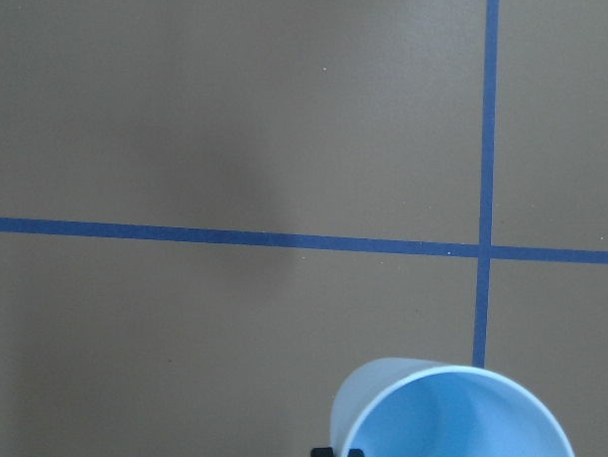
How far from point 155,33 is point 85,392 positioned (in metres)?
0.26

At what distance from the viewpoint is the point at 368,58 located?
34.8 cm

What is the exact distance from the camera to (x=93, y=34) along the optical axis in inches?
12.91

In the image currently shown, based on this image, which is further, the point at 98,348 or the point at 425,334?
the point at 425,334

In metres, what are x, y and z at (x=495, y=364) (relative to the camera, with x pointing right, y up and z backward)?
(0.150, -0.106, -0.361)

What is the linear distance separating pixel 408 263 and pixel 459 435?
153 mm

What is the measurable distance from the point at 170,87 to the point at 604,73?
340mm

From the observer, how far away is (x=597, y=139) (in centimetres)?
36.7

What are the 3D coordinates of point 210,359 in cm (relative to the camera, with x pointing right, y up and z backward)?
(-6.9, -9.6, -33.9)

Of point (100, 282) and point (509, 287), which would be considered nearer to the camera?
point (100, 282)

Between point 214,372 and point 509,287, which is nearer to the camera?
point 214,372

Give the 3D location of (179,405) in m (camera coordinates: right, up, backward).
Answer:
(-0.091, -0.130, -0.337)

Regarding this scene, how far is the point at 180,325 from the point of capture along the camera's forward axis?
0.34 m

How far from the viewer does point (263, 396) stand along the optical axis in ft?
1.13

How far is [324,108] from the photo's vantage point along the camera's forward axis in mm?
345

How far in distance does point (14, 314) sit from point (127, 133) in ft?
0.49

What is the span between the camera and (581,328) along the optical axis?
0.37 metres

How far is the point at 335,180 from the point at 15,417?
0.29m

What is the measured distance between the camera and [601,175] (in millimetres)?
368

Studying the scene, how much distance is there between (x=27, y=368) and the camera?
32.6 cm

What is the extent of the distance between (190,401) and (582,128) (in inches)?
14.54
